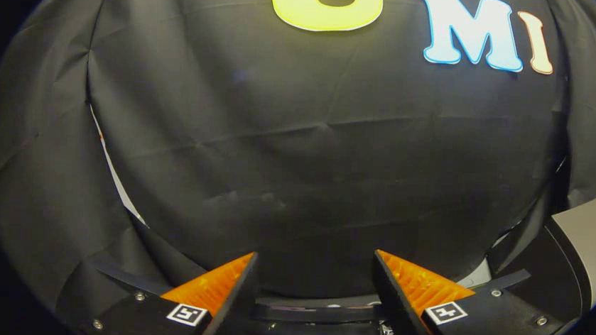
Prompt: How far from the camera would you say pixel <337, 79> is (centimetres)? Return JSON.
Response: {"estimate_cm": 50.9}

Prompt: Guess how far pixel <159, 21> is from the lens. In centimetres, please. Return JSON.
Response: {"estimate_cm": 37.9}

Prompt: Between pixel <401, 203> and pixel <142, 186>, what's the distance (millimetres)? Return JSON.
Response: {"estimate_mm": 750}

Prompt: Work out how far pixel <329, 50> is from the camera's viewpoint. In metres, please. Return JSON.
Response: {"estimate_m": 0.477}

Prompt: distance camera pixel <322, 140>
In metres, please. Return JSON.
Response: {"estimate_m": 0.575}

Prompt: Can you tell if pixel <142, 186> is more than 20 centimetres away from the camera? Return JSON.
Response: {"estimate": true}

